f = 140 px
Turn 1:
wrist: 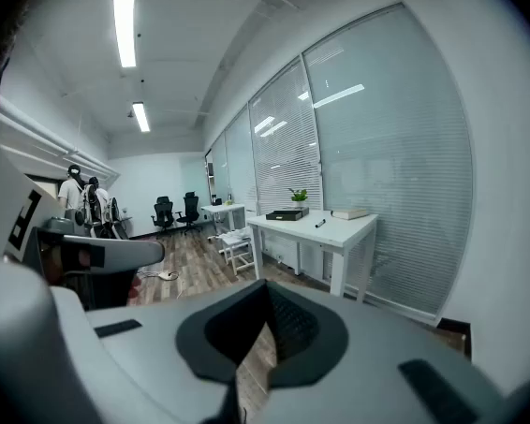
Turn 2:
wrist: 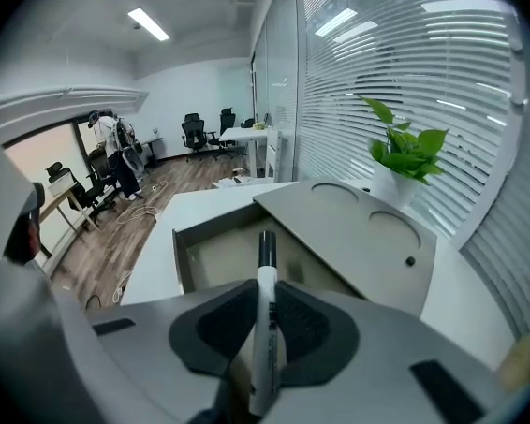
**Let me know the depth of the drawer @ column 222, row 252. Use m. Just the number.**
0.19

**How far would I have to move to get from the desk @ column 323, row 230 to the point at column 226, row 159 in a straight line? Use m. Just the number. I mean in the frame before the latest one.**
2.80

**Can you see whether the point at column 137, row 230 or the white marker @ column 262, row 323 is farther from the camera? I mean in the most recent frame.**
point at column 137, row 230

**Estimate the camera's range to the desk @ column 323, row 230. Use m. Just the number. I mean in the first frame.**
0.66

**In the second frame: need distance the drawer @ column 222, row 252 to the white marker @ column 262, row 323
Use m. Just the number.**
0.12

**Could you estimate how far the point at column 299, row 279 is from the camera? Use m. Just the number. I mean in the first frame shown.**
1.43

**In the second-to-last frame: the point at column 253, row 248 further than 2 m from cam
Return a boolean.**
False

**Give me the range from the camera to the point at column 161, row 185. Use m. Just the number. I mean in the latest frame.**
2.23

